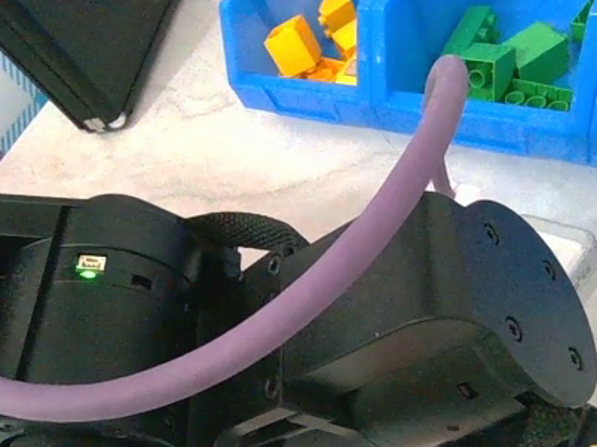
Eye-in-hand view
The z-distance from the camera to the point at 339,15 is 57 centimetres.
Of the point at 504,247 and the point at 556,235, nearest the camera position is the point at 504,247.
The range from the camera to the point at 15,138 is 83 centimetres.
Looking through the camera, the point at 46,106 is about 78 centimetres away.
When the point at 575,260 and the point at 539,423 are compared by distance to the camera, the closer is the point at 539,423.
